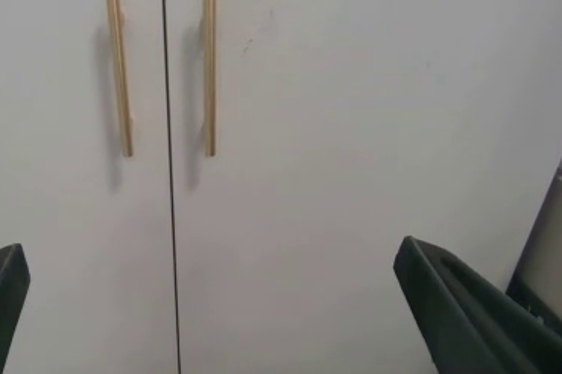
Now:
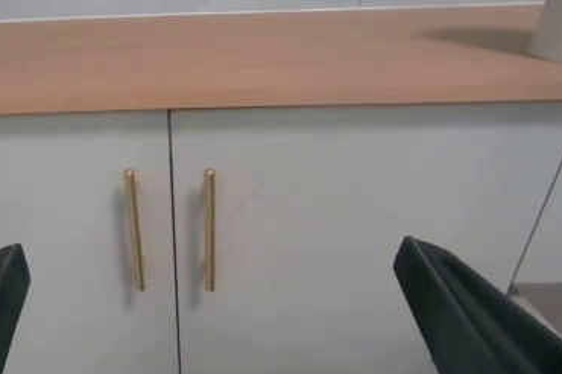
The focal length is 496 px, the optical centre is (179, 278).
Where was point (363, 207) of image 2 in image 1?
[392, 49]
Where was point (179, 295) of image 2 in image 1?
[174, 172]
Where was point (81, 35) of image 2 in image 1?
out of view
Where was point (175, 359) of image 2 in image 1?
[170, 259]
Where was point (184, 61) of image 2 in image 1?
out of view
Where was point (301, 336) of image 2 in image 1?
[315, 228]
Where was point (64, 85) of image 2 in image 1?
out of view
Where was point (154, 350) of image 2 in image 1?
[145, 246]
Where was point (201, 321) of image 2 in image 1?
[199, 207]
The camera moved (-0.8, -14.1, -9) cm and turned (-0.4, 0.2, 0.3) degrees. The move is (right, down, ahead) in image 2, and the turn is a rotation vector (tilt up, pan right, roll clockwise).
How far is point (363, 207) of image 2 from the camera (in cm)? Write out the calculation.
Match in image 1: (392, 49)
Lens distortion: small
Corrected for the turn = (392, 49) rotated by (0.4, -0.2, -0.3) degrees = (389, 44)
Disparity in y = 44 - 207 = -163 px
Pixels from centre = 44 - 278 = -234 px
Depth = (focal length * move down - pixels from centre * move ahead) / disparity = (496 * (-14.1) - (-234) * (-9)) / (-163) = (-6993.6 - 2106) / (-163) = -9099.6 / (-163) = 55.8 cm
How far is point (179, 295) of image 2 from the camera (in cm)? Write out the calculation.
Match in image 1: (174, 172)
Lens distortion: small
Corrected for the turn = (174, 172) rotated by (0.4, -0.2, -0.3) degrees = (172, 168)
Disparity in y = 168 - 295 = -127 px
Pixels from centre = 168 - 278 = -110 px
Depth = (focal length * move down - pixels from centre * move ahead) / disparity = (496 * (-14.1) - (-110) * (-9)) / (-127) = (-6993.6 - 990) / (-127) = -7983.6 / (-127) = 62.9 cm
